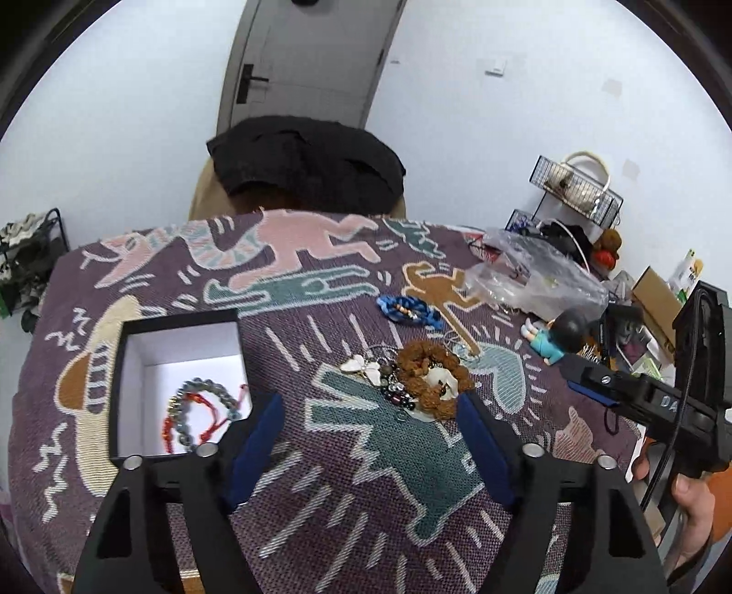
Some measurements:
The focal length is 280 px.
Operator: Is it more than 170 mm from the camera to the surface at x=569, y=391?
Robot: yep
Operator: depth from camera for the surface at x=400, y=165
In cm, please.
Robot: 69.1 cm
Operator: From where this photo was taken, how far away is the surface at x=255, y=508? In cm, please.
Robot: 15.3 cm
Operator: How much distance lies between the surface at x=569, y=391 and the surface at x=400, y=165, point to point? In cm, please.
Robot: 67.5 cm
